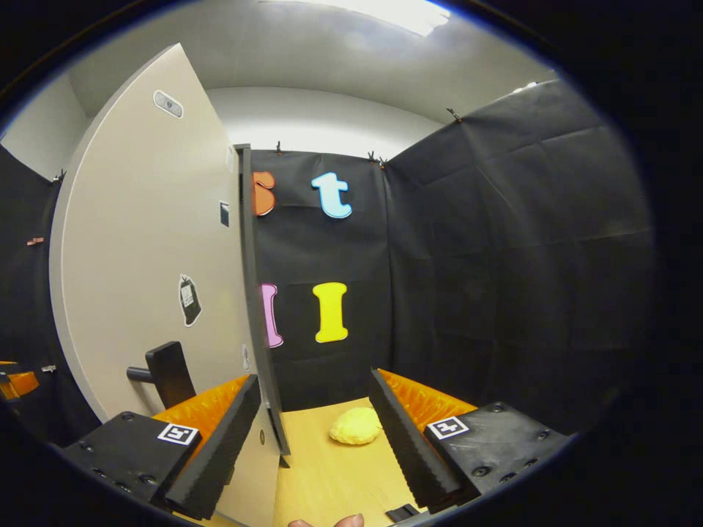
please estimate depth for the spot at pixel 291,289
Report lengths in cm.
97.7 centimetres
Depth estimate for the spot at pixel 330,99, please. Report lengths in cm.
131.2 centimetres
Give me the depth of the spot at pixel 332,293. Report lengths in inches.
41.6 inches
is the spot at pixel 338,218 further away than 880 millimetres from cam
yes
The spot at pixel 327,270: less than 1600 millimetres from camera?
yes
